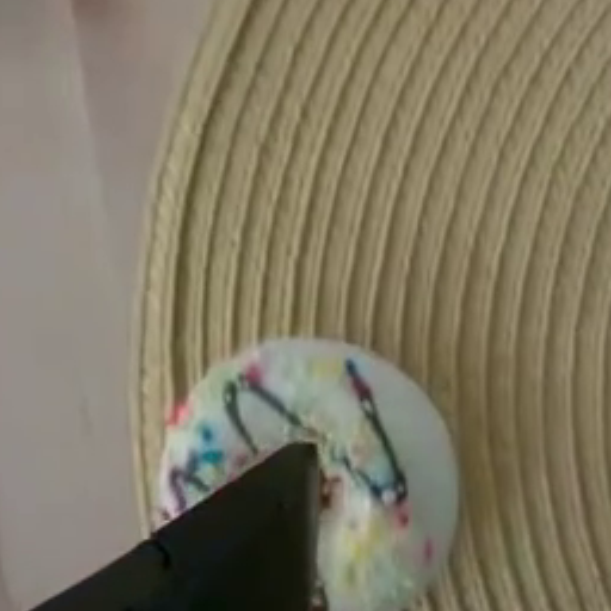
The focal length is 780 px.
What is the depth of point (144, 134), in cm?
14.3
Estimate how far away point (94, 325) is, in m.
0.144
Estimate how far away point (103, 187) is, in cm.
14.4
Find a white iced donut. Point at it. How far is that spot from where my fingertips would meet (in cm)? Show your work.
Where the fingertips would meet: at (495, 482), depth ≈ 11.0 cm
White iced donut: at (304, 390), depth ≈ 11.9 cm
Ahead = object depth - fingertip depth = 11.9 - 11.0 = 0.9 cm
Right of the fingertips ≈ -2.9 cm
Down from the fingertips ≈ -1.2 cm
Distance = √(ahead² + right² + down²) = √(0.9² + (-2.9)² + (-1.2)²) = 3.3 cm
